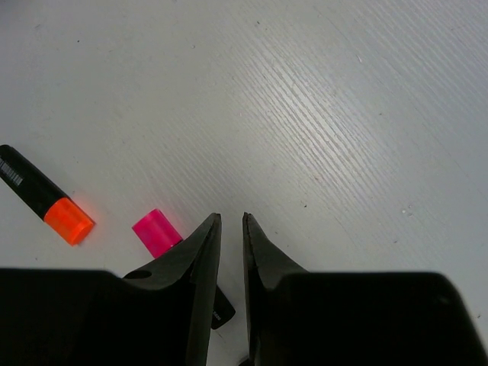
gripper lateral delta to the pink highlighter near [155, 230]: left: 0.06 m
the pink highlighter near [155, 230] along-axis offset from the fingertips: 0.04 m
